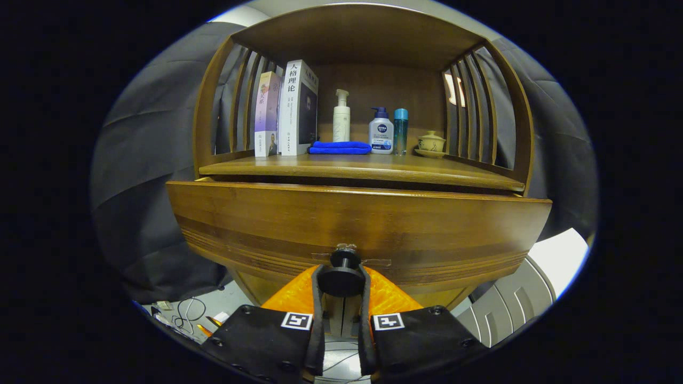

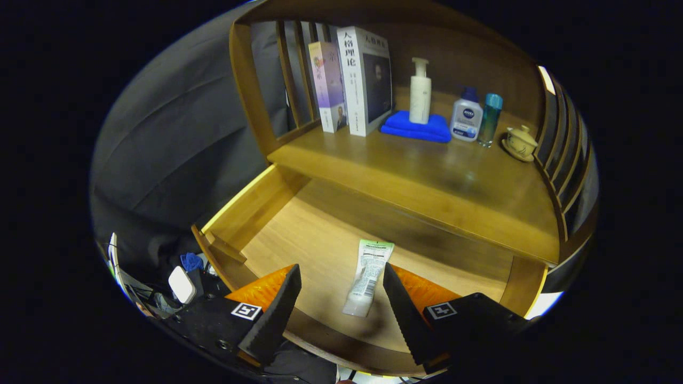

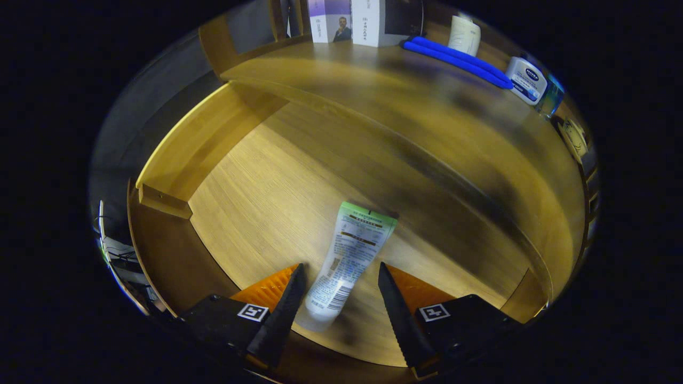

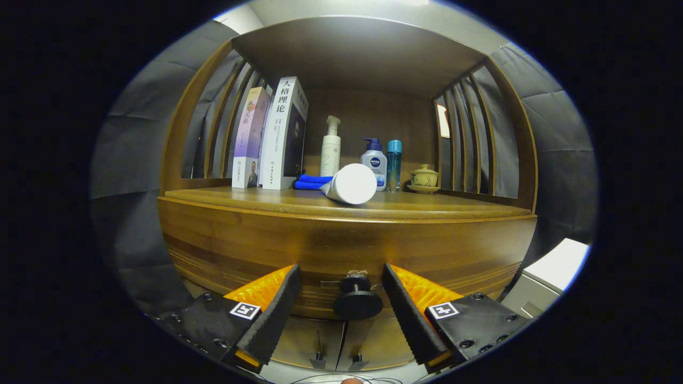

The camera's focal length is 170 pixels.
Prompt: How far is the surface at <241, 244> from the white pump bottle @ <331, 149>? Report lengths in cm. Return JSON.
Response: {"result_cm": 29.9}

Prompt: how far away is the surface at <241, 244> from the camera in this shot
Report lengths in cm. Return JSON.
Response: {"result_cm": 13.7}

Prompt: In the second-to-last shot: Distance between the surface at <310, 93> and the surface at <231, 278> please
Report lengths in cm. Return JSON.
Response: {"result_cm": 21.4}

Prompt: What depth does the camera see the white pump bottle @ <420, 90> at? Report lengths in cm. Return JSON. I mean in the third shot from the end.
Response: {"result_cm": 25.5}

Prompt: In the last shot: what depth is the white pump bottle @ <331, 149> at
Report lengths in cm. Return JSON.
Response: {"result_cm": 37.2}

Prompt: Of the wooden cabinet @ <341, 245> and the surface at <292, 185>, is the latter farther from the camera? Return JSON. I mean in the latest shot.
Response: {"result": true}

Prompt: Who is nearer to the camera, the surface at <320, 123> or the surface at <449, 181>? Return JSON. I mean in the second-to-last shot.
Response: {"result": "surface at <449, 181>"}

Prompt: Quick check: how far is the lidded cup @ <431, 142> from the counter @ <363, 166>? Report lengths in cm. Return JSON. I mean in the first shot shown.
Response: {"result_cm": 29.7}

